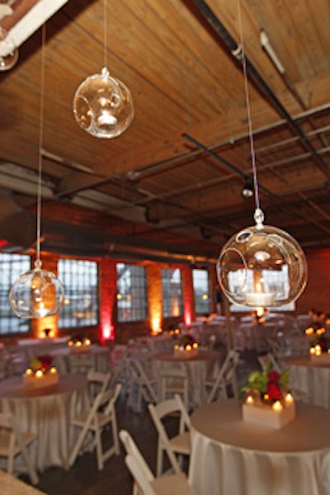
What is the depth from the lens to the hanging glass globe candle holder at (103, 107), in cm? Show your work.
Opposite edges: (104, 67), (104, 139)
Physical span across the line of sight ≈ 33.1 cm
Span in pixels = 139 − 67 = 72 px
Focal length ≈ 350 px
Depth = focal length × physical span / span in pixels = 350 × 33.1 / 72 = 160.9 cm
